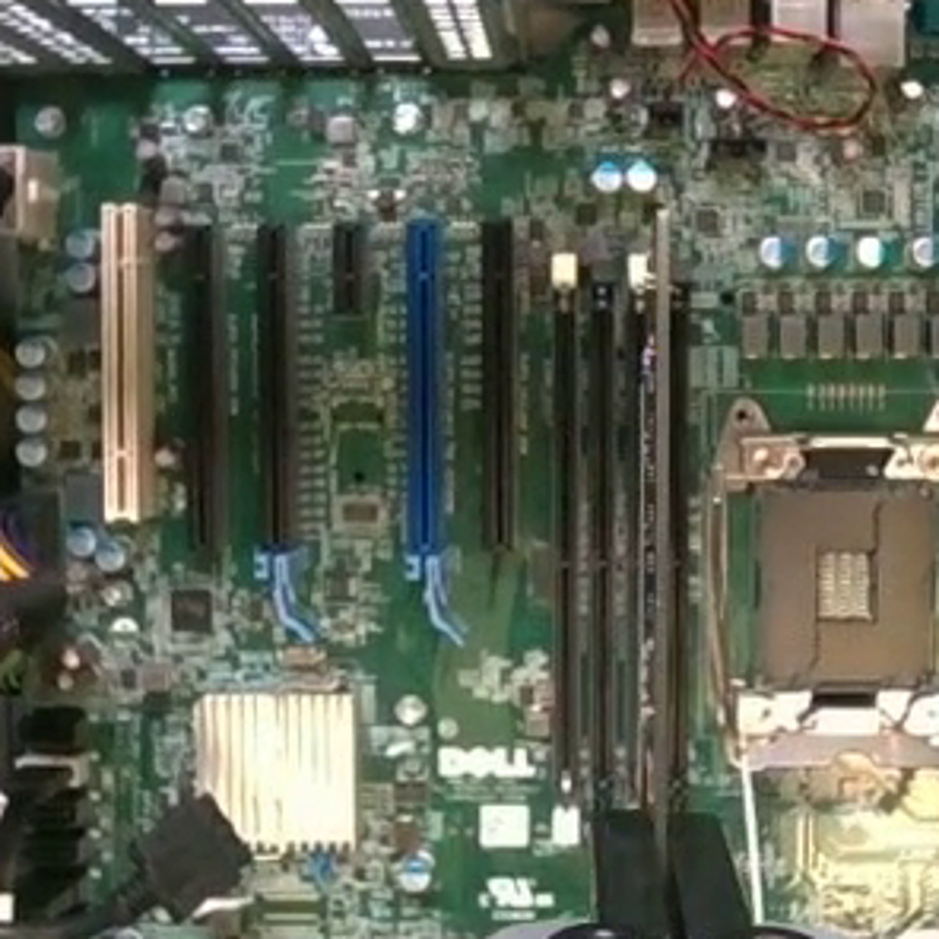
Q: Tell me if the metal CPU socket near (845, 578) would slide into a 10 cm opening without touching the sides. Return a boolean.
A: True
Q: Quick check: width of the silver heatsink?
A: Looks like 4.3 cm.
